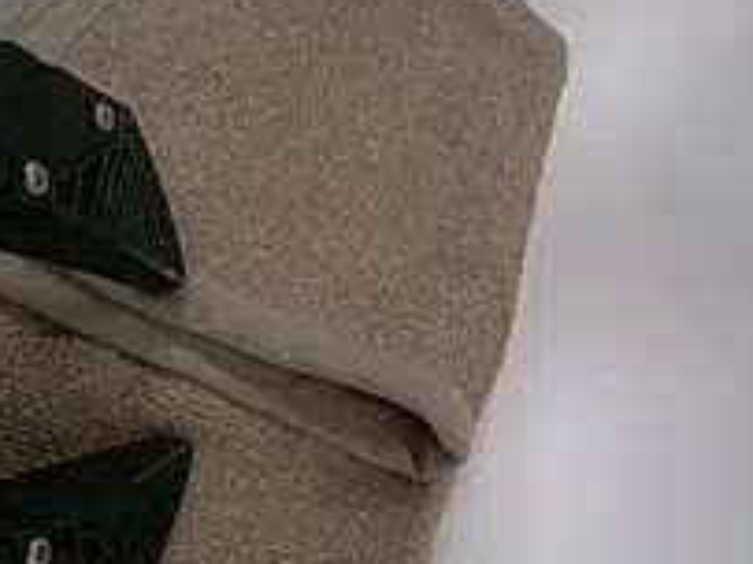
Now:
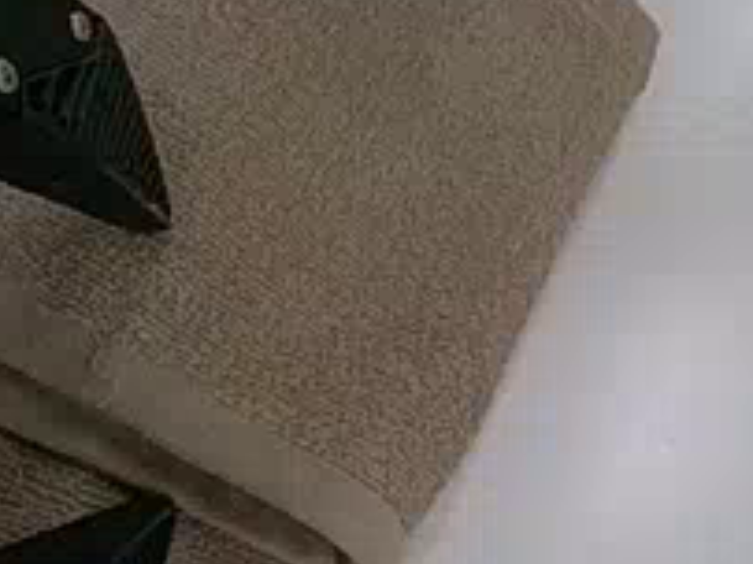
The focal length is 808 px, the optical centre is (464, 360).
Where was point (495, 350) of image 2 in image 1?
[484, 269]
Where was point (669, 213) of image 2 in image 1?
[587, 174]
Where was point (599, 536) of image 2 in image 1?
[596, 425]
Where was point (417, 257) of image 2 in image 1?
[407, 197]
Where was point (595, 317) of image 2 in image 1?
[550, 252]
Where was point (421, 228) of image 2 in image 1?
[404, 175]
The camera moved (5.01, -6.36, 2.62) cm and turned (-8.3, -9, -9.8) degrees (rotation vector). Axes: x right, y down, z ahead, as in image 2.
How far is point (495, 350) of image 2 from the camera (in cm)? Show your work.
Match in image 1: (484, 269)
Lens distortion: small
Without the rotation = (484, 269) rotated by (8.3, 9, 9.8) degrees = (641, 161)
Disparity in y = 161 - 350 = -189 px
Pixels from centre = 161 - 360 = -199 px
Depth = (focal length · move down - pixels from centre · move ahead) / disparity = (808 · (-6.36) - (-199) · 2.62) / (-189) = (-5138.88 - (-521.38)) / (-189) = -4617.5 / (-189) = 24.4 cm
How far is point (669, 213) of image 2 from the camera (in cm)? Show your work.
Match in image 1: (587, 174)
Lens distortion: small
Without the rotation = (587, 174) rotated by (8.3, 9, 9.8) degrees = (773, 73)
Disparity in y = 73 - 213 = -140 px
Pixels from centre = 73 - 360 = -287 px
Depth = (focal length · move down - pixels from centre · move ahead) / disparity = (808 · (-6.36) - (-287) · 2.62) / (-140) = (-5138.88 - (-751.94)) / (-140) = -4386.94 / (-140) = 31.3 cm
